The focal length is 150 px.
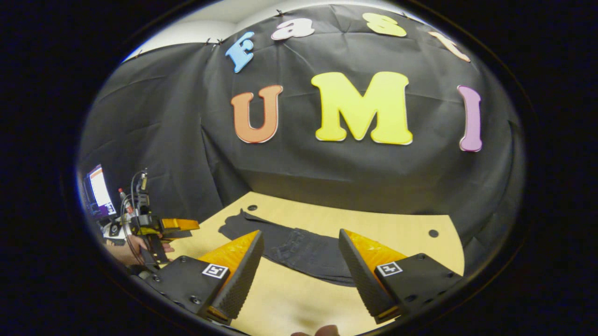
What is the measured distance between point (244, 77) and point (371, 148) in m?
0.671

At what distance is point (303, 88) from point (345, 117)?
0.201 meters

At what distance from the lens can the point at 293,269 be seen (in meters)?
0.352

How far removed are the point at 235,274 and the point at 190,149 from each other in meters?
0.896

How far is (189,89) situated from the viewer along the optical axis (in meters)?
0.555

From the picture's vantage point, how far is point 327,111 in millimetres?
473

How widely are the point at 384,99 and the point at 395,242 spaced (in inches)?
22.21

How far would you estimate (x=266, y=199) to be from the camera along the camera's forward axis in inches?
31.49

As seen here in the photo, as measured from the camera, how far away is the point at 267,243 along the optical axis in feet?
1.478

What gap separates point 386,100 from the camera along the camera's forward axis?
1.235ft

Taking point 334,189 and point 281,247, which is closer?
point 281,247

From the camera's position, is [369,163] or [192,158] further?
[192,158]

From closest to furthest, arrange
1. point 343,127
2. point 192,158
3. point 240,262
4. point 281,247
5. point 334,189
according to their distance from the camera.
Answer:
point 240,262, point 281,247, point 343,127, point 334,189, point 192,158

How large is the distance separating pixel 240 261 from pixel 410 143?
1.820ft

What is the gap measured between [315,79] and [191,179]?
917 mm

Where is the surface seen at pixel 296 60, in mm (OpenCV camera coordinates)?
(-12, -500, 434)

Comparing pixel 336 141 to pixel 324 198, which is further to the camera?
pixel 324 198

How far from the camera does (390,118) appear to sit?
0.395m

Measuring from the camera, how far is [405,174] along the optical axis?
44.9 cm

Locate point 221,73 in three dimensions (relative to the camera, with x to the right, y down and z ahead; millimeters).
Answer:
(-413, -594, 536)

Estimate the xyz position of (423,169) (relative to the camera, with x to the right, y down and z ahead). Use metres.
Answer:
(0.456, -0.010, 0.409)

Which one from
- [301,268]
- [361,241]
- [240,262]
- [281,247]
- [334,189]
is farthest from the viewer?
[334,189]

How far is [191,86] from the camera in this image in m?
0.547
